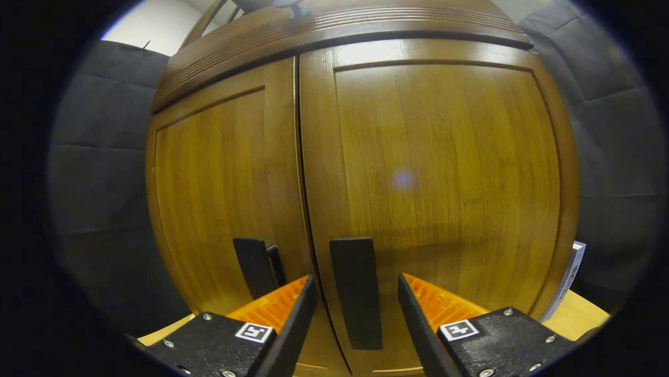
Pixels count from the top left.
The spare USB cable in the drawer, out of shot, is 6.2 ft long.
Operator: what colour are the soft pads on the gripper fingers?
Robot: Orange
Operator: Pixel (312, 257) — depth?
Robot: 18 cm
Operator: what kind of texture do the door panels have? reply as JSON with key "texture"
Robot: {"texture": "wood grain"}
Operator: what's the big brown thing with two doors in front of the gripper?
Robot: A wooden cabinet
Operator: Depth to the spot seen at (355, 171), please.
Robot: 16 cm
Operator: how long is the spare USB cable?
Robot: The spare USB cable is 6.2 ft long.
